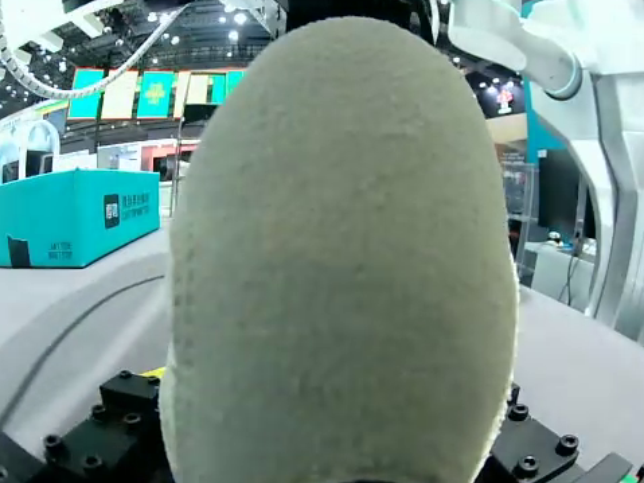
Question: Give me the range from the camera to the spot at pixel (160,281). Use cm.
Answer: ~28 cm

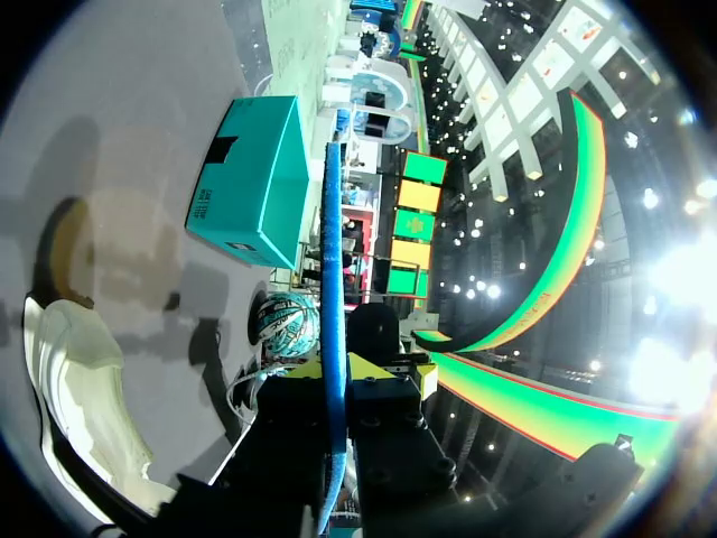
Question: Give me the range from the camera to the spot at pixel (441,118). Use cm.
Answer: ~702 cm

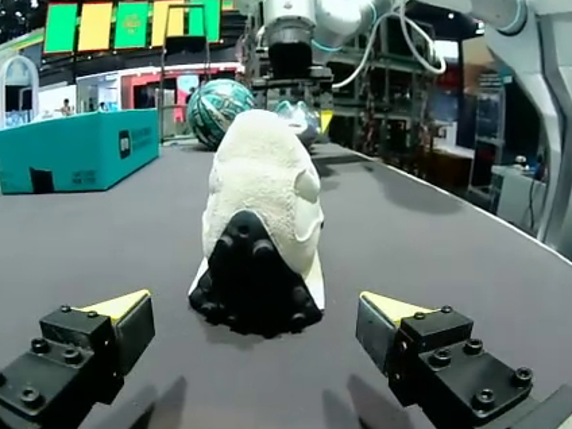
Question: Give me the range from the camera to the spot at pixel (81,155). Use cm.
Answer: ~40 cm

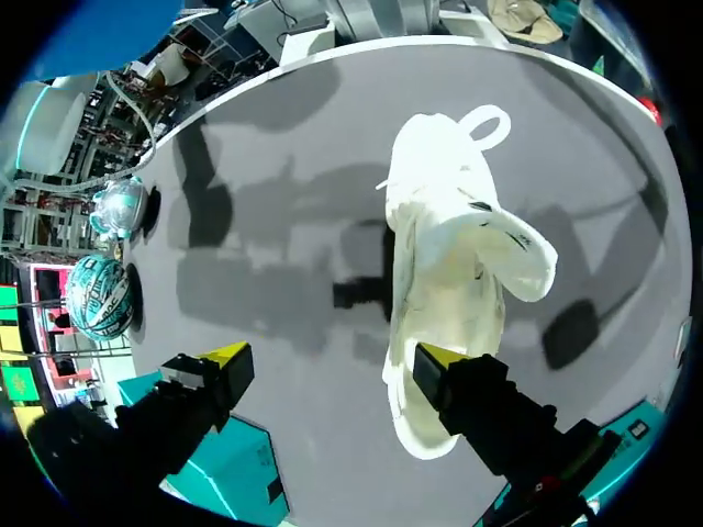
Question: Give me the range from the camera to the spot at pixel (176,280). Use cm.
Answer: ~36 cm

